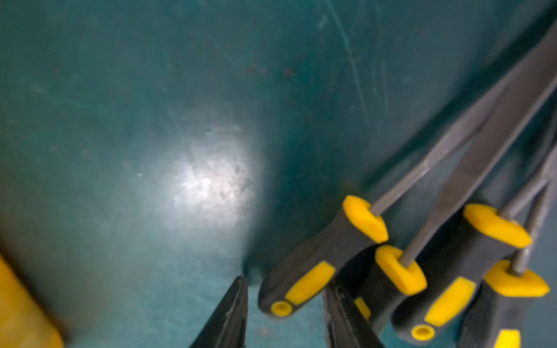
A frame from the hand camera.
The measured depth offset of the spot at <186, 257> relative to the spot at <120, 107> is 2.5 cm.
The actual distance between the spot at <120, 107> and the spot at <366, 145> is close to 8.6 cm.
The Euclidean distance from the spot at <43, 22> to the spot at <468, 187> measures 14.3 cm.
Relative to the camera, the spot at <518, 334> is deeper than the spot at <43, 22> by 2.1 cm.
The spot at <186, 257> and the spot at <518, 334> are 14.1 cm apart.
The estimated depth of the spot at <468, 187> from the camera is 7.0 cm.
